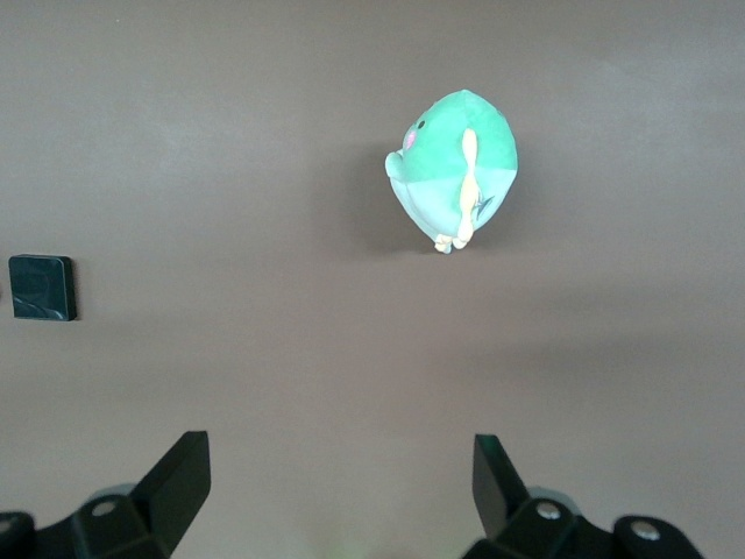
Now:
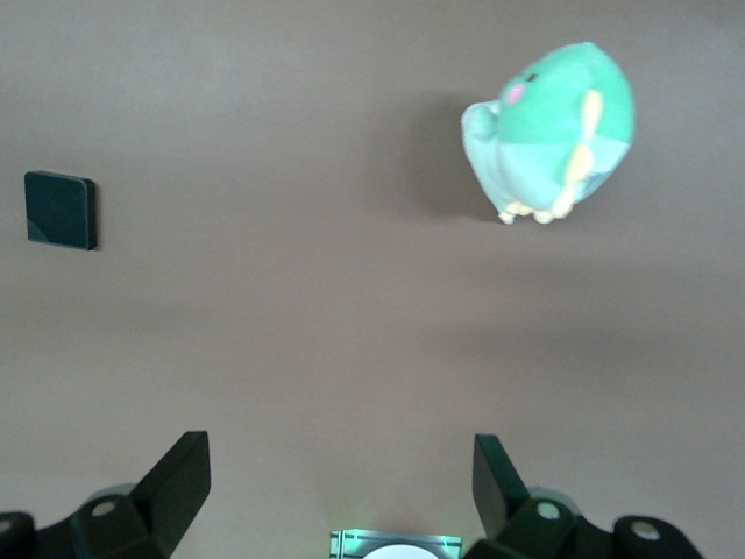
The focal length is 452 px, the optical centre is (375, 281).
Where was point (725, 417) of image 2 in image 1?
[693, 415]
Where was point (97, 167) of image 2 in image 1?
[71, 245]
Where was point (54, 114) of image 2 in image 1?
[32, 204]
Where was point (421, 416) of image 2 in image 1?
[395, 446]
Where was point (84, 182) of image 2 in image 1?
[61, 260]
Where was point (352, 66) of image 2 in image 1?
[286, 132]
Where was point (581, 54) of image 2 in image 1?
[458, 100]
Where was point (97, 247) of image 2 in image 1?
[77, 317]
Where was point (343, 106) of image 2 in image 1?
[283, 167]
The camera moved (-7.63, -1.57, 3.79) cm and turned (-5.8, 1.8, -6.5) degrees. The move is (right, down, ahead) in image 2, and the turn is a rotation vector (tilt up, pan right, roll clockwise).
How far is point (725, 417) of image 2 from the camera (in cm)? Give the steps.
Match in image 1: (693, 415)
Lens distortion: small
Corrected for the turn = (693, 415) rotated by (5.8, -1.8, 6.5) degrees = (650, 397)
Shift in x = 650 - 725 = -75 px
Pixels from centre = 650 - 375 = 275 px
Depth = (focal length * move right - pixels from centre * move ahead) / shift = (452 * (-7.63) - 275 * 3.79) / (-75) = (-3448.76 - 1042.25) / (-75) = -4491.01 / (-75) = 59.9 cm
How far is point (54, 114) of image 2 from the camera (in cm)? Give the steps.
Match in image 1: (32, 204)
Lens distortion: small
Corrected for the turn = (32, 204) rotated by (5.8, -1.8, 6.5) degrees = (13, 112)
Shift in x = 13 - 54 = -41 px
Pixels from centre = 13 - 375 = -362 px
Depth = (focal length * move right - pixels from centre * move ahead) / shift = (452 * (-7.63) - (-362) * 3.79) / (-41) = (-3448.76 - (-1371.98)) / (-41) = -2076.78 / (-41) = 50.7 cm
